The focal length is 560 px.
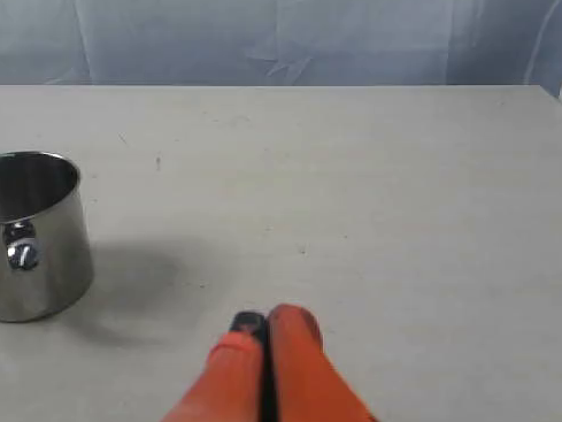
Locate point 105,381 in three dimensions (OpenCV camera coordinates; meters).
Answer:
(-0.100, 0.096, 0.324)

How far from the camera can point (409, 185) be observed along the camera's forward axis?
0.496m

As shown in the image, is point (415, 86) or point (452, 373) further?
point (415, 86)

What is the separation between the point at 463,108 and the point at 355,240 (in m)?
0.275

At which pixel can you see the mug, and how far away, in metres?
(13,236), 0.316 metres

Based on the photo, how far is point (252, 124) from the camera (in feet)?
1.920

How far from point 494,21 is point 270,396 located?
692 mm

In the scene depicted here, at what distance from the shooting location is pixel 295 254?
16.44 inches

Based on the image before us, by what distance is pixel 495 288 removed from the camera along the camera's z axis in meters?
0.394

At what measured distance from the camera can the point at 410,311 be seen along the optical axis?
37.4 centimetres

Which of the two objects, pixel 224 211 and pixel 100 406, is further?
pixel 224 211

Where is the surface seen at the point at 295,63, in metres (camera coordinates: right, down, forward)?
(0.019, -0.187, 0.716)

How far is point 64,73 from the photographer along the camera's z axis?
0.727 metres

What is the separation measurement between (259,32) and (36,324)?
0.464m

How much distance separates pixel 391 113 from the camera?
0.614 meters

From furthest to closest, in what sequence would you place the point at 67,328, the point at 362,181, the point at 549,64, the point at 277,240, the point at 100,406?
the point at 549,64 > the point at 362,181 > the point at 277,240 > the point at 67,328 > the point at 100,406

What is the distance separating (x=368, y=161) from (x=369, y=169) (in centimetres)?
1.4

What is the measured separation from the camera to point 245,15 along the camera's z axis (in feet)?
2.241
